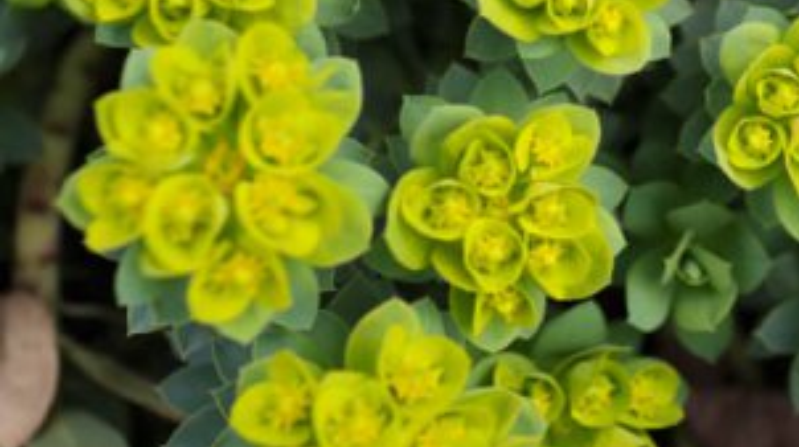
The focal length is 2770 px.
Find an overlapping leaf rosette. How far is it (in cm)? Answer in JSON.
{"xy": [226, 178], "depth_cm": 60.2}
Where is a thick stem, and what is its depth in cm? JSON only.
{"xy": [51, 173], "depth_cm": 76.0}
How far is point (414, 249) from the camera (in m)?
0.634
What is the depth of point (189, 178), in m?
0.597
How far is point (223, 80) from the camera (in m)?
0.604
